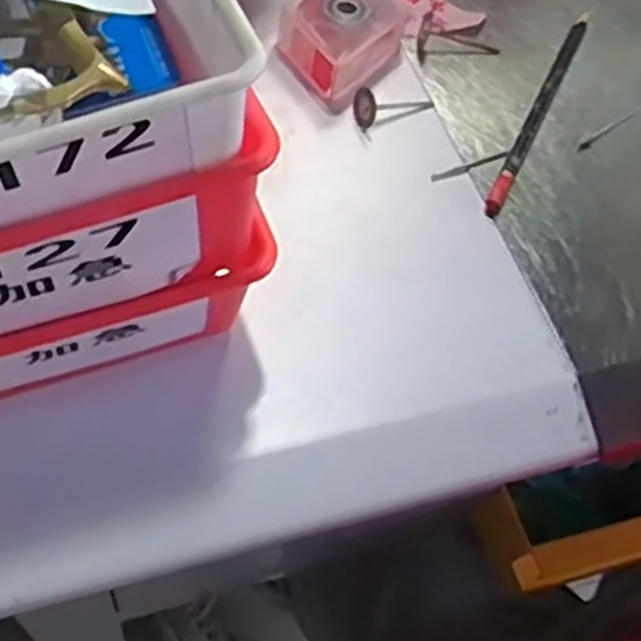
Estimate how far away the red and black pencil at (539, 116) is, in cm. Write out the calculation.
Edges: (583, 17), (488, 216)
True size across the view ≈ 11.9 cm
Size in pixels = √((583 - 488)² + (216 - 17)²) = 221 px
Focal length ≈ 870 px
Distance = focal length · true size / size in pixels = 870 · 11.9 / 221 = 46.8 cm
